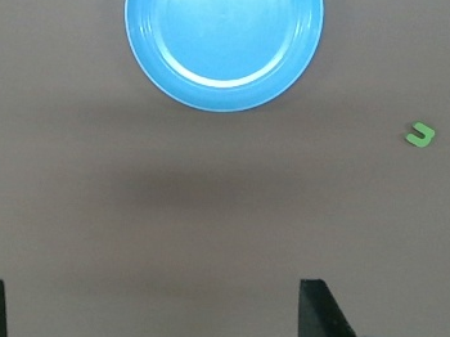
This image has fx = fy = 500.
What's the z-distance of the round mid-blue plate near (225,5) from the camera?

About 51.2 cm.

Q: lateral offset of the round mid-blue plate from the end effector's fingertips.

Close to 5.1 cm to the right.

